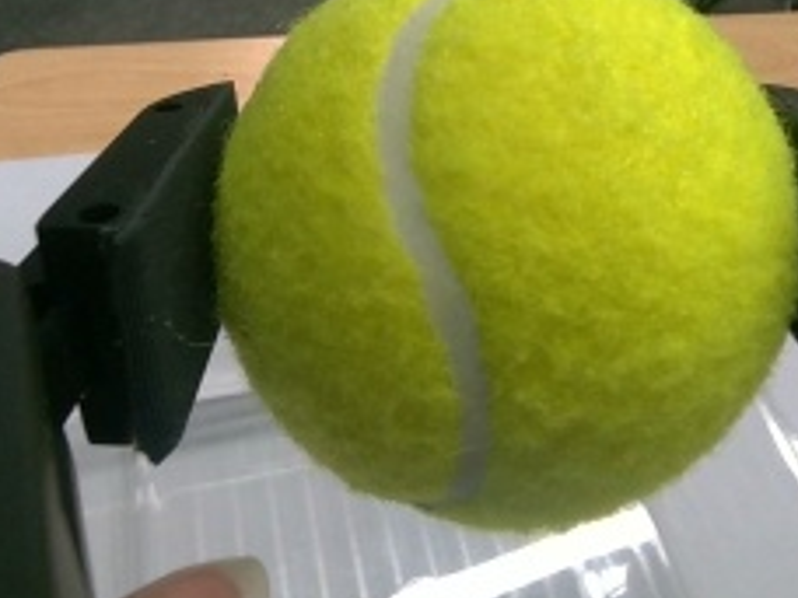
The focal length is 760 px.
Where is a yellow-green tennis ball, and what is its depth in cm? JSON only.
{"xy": [509, 201], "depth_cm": 7.1}
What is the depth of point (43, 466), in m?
0.055
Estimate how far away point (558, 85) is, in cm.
7.4
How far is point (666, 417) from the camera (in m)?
0.076
